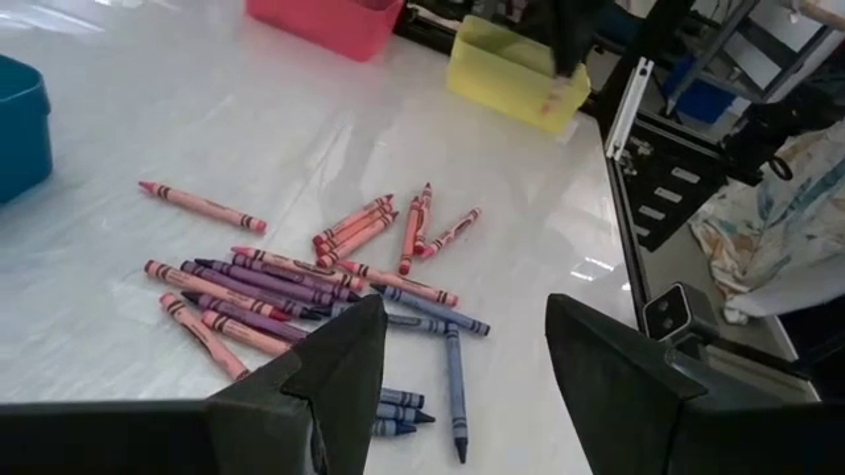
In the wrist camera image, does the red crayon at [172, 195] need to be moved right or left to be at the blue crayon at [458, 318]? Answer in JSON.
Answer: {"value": "right"}
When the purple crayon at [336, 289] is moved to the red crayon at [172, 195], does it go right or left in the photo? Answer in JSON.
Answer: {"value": "left"}
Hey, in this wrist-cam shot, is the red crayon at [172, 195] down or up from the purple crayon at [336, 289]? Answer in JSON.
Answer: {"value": "up"}
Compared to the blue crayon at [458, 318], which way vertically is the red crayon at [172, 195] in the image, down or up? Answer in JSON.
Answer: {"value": "up"}
